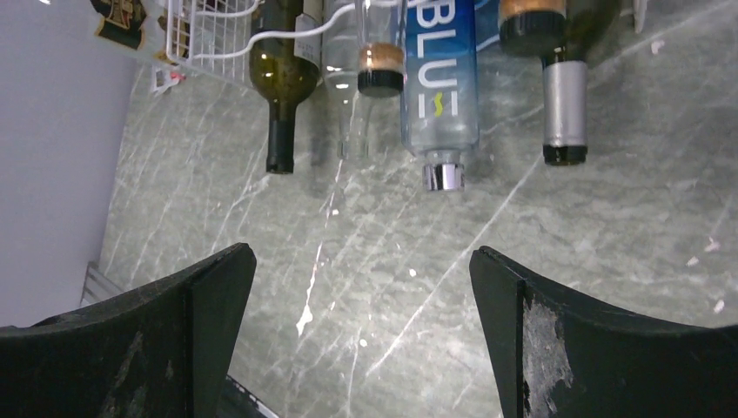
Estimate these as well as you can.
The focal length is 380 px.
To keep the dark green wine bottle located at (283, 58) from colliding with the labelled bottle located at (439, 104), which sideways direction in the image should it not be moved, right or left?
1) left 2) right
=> 2
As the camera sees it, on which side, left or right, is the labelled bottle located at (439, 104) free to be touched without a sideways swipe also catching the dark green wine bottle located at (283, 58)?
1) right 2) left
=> 1
